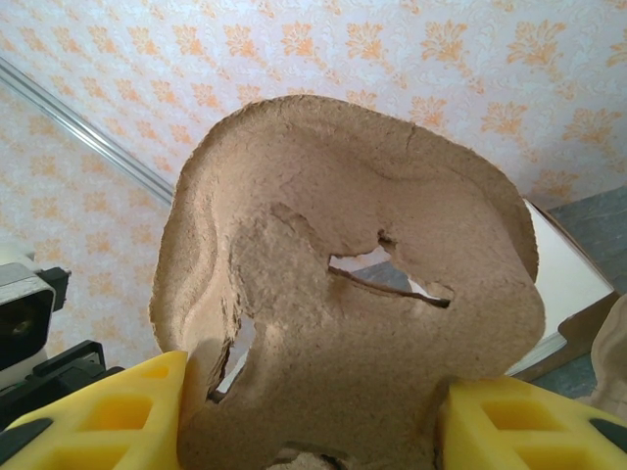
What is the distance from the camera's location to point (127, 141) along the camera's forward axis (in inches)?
33.87

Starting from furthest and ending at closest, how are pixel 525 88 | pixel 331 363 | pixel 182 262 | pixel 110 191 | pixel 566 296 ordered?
pixel 110 191
pixel 525 88
pixel 566 296
pixel 182 262
pixel 331 363

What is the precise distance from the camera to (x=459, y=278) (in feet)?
0.228

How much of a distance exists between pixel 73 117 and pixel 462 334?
101.0cm

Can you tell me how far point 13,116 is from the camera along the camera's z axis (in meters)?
0.810

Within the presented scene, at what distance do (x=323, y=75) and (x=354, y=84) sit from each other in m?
0.046

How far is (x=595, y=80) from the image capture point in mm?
407

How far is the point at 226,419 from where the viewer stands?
0.070m

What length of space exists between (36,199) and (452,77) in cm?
82.9

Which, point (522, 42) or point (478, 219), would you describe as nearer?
point (478, 219)

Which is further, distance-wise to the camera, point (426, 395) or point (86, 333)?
point (86, 333)

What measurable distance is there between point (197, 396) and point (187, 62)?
2.135ft

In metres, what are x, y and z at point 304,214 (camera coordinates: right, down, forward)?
(-0.002, -0.003, 0.070)

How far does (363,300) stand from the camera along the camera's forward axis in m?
0.068

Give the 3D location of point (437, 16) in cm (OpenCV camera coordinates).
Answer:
(13.3, -24.0, 42.2)

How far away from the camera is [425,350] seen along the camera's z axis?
0.223 feet

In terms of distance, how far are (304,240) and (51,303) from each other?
0.577 ft

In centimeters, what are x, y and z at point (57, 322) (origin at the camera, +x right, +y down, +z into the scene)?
(-51.9, 18.1, 75.7)

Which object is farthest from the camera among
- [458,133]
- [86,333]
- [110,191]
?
[110,191]

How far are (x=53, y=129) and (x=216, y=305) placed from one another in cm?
98.5

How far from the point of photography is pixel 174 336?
94mm

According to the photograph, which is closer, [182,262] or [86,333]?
[182,262]

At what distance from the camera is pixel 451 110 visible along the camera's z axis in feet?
1.639
